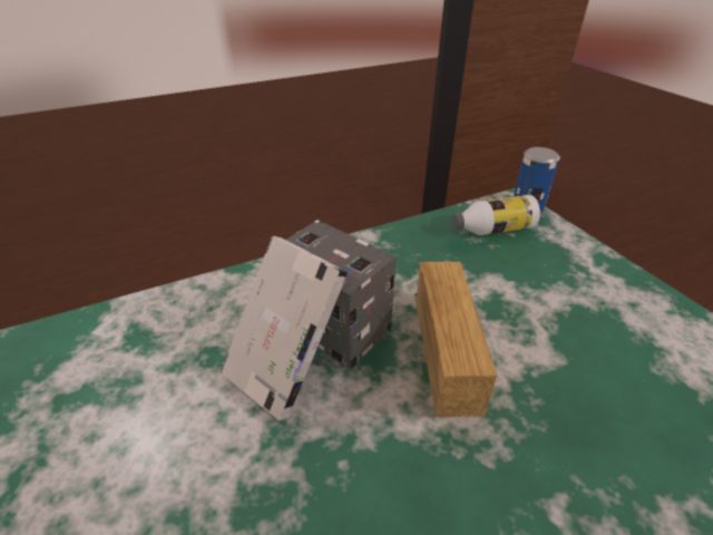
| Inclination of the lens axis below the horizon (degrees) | 39 |
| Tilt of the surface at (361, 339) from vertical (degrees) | 0 |
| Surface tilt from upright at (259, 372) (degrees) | 37 |
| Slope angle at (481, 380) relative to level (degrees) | 88 |
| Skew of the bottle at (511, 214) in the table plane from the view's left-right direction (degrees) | 13 |
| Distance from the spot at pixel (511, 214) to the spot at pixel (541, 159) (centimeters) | 12 |
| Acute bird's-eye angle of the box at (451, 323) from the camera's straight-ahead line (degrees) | 1 |
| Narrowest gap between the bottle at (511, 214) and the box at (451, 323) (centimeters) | 17 |
